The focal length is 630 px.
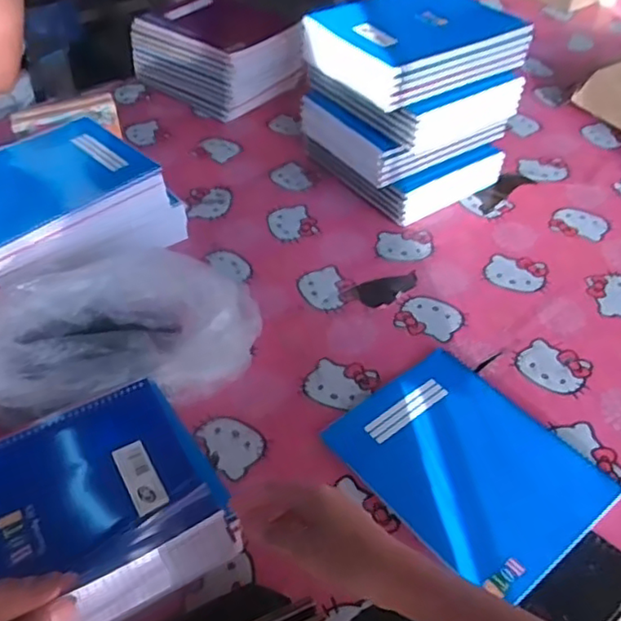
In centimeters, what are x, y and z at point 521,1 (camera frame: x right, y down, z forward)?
(54.3, -79.5, 167.6)

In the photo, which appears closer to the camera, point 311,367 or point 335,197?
point 311,367

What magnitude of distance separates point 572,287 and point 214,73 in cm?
72.4

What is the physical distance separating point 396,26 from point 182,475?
733mm

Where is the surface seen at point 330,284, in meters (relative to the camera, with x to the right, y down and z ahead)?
(0.027, -0.036, 0.885)

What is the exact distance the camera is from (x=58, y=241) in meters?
0.789

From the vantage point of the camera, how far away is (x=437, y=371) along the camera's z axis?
2.520 feet

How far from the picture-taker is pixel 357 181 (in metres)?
0.993

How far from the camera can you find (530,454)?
671 mm

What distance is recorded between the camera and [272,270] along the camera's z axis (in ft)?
2.981

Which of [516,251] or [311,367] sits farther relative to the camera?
[516,251]

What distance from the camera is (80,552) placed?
1.590ft

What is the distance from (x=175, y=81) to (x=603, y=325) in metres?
0.875

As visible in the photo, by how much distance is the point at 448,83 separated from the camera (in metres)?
0.892

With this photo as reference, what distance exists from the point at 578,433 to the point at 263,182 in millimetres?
618

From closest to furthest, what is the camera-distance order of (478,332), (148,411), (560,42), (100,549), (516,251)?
(100,549), (148,411), (478,332), (516,251), (560,42)

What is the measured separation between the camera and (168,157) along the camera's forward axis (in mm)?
1110

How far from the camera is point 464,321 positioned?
0.842 meters

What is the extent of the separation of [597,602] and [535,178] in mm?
721

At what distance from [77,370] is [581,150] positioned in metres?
0.935

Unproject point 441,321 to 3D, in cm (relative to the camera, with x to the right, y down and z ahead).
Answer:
(17.3, 1.4, 83.9)

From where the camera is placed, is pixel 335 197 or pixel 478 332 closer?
pixel 478 332

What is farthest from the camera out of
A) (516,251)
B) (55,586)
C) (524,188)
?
(524,188)
